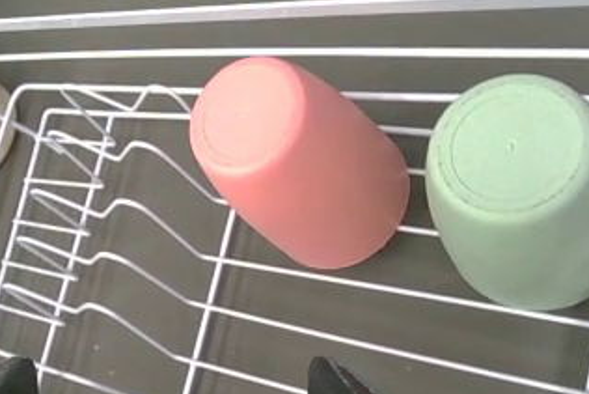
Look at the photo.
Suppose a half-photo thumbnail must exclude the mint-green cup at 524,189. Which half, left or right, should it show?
Left
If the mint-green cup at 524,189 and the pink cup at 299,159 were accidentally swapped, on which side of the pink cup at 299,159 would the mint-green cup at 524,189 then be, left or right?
Left
